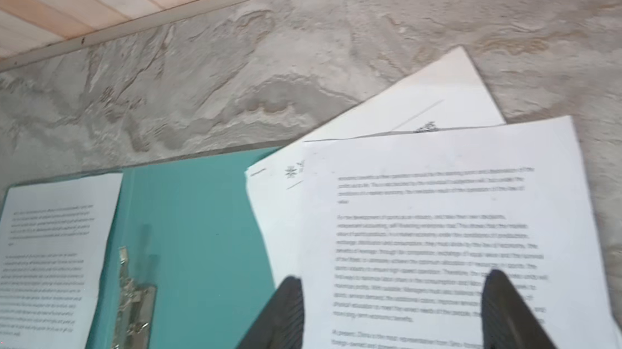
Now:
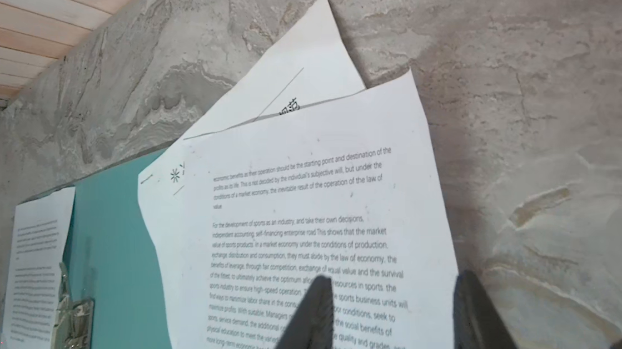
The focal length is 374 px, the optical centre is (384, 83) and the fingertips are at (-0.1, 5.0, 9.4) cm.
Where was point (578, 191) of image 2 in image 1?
out of view
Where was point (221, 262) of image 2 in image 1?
[349, 248]
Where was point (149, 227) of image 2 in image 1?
[257, 216]
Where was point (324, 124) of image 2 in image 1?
[468, 144]
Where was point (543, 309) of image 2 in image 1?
out of view
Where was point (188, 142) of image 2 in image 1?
[308, 145]
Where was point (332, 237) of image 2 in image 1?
[474, 230]
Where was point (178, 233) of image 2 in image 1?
[293, 223]
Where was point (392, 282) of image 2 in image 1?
[533, 262]
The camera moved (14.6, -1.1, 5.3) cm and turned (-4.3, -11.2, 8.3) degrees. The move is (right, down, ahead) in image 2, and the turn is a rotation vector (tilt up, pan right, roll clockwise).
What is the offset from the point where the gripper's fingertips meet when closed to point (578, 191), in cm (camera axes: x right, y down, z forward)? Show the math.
Same point in image 1: out of view, so can't triangulate
Depth by eye ~ 13.1 cm
Right of the camera ~ 6.8 cm
Down from the camera ~ 3.6 cm
From the fingertips = (right, down, depth) - fingertips = (6.8, 3.6, 13.1) - (-0.1, 5.0, 9.4) = (6.9, -1.4, 3.7) cm
Between the fingers? no
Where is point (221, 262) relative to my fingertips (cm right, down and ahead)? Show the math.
Same point in image 1: (349, 248)
Lens distortion: small
Without the rotation = (349, 248) rotated by (4.3, 11.2, -8.3) degrees = (444, 214)
Shift in x = 444 - 221 = 223 px
Pixels from centre = 444 - 384 = 60 px
Depth = (focal length * move right - pixels from centre * move ahead) / shift = (374 * 14.6 - 60 * 5.3) / 223 = (5460.4 - 318) / 223 = 5142.4 / 223 = 23.1 cm
Right of the camera ~ -10.0 cm
Down from the camera ~ 10.4 cm
From the fingertips = (right, down, depth) - fingertips = (-10.0, 10.4, 23.1) - (-0.1, 5.0, 9.4) = (-9.9, 5.4, 13.7) cm
Between the fingers? no
